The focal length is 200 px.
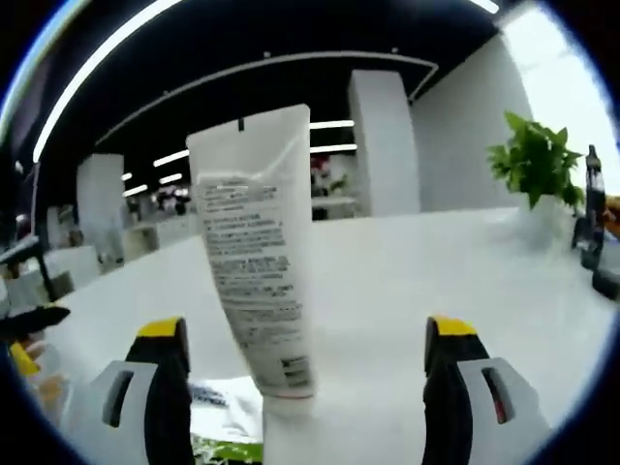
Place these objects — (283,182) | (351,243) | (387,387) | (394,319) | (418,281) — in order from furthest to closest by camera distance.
1. (351,243)
2. (418,281)
3. (394,319)
4. (387,387)
5. (283,182)

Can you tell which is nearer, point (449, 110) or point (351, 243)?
point (351, 243)

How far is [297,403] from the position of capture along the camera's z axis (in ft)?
0.394

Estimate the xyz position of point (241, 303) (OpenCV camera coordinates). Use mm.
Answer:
(-30, 32, 84)

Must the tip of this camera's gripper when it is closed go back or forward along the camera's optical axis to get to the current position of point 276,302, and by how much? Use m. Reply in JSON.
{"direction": "back", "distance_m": 0.043}

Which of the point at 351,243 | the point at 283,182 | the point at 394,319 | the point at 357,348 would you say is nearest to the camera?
the point at 283,182

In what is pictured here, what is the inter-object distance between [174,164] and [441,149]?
5102 millimetres

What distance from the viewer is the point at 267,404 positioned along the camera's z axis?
11.8 centimetres

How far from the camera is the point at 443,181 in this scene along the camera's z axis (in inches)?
99.27

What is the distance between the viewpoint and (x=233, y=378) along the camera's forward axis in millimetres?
148

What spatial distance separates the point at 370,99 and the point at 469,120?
132.9 cm

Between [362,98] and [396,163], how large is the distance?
0.978m

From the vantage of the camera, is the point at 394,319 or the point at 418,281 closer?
the point at 394,319

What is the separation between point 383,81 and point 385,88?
121 millimetres

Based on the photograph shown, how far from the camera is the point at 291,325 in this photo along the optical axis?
87 mm

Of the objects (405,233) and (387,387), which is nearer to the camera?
(387,387)

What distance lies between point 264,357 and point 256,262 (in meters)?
0.053

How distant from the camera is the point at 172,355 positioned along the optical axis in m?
0.059

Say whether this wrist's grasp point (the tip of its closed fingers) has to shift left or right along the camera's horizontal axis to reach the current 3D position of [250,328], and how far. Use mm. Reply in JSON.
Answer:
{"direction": "left", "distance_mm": 38}

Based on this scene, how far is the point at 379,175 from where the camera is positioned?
2360 millimetres

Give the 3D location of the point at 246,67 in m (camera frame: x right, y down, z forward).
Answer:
(-0.780, -2.082, 1.902)

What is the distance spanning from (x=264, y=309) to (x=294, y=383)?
5.3 centimetres

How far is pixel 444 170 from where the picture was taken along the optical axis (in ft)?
8.000

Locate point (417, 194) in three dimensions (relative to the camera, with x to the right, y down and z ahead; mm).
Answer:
(1390, -482, 2347)

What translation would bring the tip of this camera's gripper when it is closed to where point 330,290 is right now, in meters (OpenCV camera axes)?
(0.024, 0.037, 0.189)

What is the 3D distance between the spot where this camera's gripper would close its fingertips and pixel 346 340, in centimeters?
9.6

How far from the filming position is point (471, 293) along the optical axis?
0.221m
